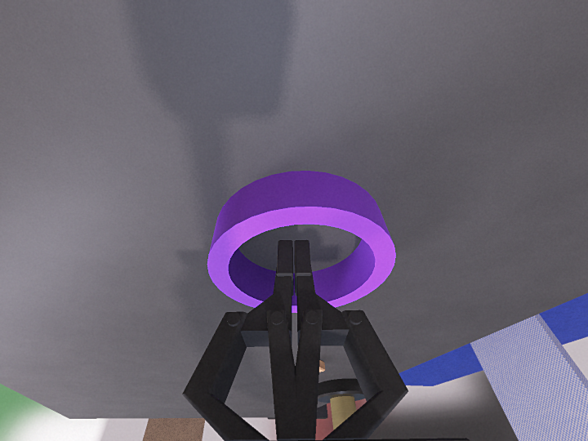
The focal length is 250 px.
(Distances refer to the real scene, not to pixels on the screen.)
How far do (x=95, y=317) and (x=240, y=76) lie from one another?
236 millimetres

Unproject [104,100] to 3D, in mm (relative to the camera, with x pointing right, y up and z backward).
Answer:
(-68, 43, -90)

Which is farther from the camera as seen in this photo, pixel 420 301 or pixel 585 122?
pixel 420 301

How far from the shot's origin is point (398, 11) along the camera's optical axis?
0.075m

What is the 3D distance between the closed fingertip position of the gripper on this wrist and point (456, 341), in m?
0.293

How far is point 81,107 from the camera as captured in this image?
0.091 meters

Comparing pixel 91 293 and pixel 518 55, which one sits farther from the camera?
pixel 91 293

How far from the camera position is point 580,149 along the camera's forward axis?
113 mm

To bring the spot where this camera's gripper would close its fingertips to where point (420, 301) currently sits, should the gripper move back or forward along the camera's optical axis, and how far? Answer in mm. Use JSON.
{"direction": "forward", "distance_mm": 96}

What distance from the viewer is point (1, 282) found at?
0.170 metres

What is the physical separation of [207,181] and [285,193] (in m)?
0.039

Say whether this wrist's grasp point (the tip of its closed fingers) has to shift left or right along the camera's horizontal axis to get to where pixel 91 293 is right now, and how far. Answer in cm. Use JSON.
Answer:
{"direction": "left", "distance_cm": 14.9}

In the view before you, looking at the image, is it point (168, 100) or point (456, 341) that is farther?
point (456, 341)

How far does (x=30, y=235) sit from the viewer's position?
0.138m

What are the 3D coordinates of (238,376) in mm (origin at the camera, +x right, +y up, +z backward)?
(-83, -232, -375)

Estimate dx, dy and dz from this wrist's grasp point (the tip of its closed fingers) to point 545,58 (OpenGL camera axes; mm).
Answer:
(86, 70, 35)

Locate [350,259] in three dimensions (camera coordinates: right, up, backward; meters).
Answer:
(0.036, -0.025, -0.162)

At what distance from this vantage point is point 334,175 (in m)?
0.117

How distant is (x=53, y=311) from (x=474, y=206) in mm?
309

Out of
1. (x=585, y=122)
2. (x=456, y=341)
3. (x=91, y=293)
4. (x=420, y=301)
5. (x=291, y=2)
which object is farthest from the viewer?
(x=456, y=341)

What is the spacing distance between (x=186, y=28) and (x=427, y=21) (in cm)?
7.3

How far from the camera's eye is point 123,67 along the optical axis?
83mm

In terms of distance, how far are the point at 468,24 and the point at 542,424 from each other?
8.032 feet

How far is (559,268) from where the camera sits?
0.187m

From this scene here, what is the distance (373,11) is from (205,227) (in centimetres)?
11.7

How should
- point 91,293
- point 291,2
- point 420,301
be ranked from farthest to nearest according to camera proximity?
1. point 420,301
2. point 91,293
3. point 291,2

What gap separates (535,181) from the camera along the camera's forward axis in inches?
4.94
